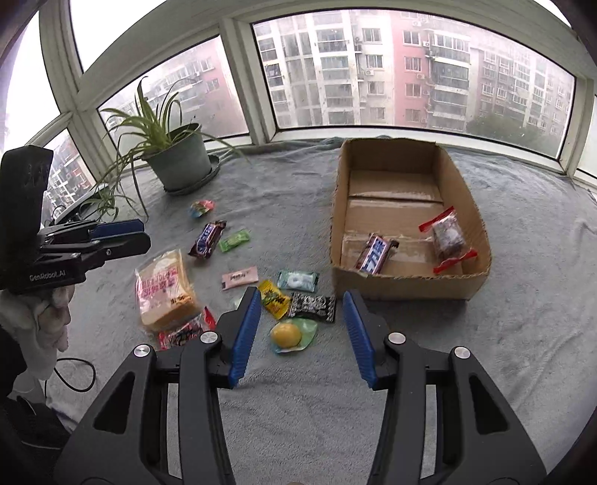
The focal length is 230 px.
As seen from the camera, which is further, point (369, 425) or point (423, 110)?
point (423, 110)

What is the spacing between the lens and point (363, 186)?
356 mm

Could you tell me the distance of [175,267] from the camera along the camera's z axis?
0.274m

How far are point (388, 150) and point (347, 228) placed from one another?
0.545ft

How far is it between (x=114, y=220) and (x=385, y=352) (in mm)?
665

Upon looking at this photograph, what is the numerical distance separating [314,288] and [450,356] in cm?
20.1

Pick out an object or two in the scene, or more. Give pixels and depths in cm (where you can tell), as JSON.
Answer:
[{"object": "yellow packet", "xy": [273, 298], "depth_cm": 24.9}, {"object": "dark chocolate bar", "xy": [375, 254], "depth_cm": 24.1}, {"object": "clear red-edged bag", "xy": [447, 238]}, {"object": "yellow round sweet", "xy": [286, 334], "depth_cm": 21.2}, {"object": "cardboard box", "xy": [406, 289], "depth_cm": 19.3}, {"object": "black-and-white packet", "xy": [312, 305], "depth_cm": 23.7}]

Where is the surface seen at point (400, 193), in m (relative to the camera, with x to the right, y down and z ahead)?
(0.158, -0.066, 0.332)

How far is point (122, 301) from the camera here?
287mm

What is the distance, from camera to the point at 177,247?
1.138 feet

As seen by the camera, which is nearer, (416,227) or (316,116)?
(416,227)

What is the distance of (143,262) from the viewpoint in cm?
33.8

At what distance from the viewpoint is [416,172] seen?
36.0 centimetres

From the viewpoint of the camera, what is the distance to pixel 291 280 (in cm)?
26.8

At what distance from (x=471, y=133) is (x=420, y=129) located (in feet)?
0.456

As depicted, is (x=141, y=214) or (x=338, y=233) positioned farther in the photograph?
(x=141, y=214)

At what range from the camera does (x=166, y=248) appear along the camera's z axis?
35.0 cm

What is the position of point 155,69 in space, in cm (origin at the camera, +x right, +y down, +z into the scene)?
(-40.0, -46.0, 41.6)
